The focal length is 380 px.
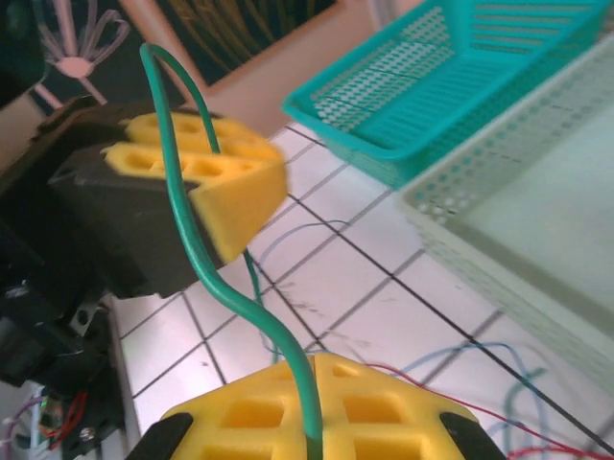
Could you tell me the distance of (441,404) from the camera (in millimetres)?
65

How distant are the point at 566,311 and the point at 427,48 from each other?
495 millimetres

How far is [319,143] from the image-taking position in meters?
0.62

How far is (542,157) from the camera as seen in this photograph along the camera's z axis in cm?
40.6

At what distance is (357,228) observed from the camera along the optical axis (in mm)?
455

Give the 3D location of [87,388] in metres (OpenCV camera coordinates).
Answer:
(-0.253, 0.179, 0.433)

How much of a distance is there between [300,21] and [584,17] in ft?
1.57

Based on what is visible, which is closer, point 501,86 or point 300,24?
point 501,86

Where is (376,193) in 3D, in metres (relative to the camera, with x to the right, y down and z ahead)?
(0.089, -0.052, 0.483)

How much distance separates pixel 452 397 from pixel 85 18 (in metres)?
0.68

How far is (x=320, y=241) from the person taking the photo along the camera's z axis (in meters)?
0.47

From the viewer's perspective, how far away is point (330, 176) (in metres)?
0.55

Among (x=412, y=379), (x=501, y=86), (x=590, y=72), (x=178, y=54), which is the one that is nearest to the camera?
(x=412, y=379)

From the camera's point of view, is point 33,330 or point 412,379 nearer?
point 33,330

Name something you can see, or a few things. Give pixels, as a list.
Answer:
- cable (197,259)

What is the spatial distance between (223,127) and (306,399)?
0.13 metres

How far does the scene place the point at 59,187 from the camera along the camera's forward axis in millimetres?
123

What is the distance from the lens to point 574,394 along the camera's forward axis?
0.862 feet
